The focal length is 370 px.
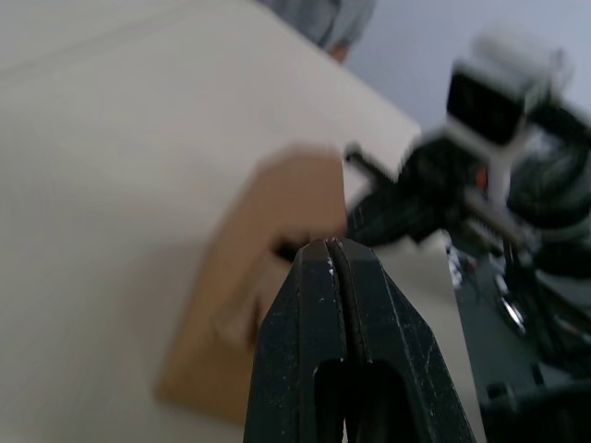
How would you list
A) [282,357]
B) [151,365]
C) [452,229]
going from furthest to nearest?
[452,229] → [151,365] → [282,357]

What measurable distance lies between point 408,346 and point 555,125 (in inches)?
7.20

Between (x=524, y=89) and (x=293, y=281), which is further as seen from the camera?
(x=524, y=89)

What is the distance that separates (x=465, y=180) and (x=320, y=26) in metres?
0.793

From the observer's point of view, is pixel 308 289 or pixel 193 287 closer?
pixel 308 289

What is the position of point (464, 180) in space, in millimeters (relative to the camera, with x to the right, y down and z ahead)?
(88, -21, 188)

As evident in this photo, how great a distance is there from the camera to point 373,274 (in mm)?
71

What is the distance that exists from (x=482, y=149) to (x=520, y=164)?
0.093 ft

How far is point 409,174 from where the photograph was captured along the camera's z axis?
0.677ft

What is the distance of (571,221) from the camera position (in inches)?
10.33

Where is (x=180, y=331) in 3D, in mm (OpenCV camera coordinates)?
(-52, 50, 162)

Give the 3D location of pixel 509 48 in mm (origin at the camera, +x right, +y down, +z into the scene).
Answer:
(102, -82, 171)

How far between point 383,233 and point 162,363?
0.127 m

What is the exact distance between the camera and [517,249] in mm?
179

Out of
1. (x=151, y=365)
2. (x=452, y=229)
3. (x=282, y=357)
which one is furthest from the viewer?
(x=452, y=229)

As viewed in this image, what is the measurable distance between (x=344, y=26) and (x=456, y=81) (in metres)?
0.816

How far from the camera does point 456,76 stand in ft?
0.589

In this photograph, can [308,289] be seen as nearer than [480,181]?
Yes

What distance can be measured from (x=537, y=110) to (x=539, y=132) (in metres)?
0.018

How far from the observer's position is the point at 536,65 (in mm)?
168

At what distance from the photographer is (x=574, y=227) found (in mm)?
272

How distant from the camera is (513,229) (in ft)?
0.592

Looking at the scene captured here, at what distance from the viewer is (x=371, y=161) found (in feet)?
0.756
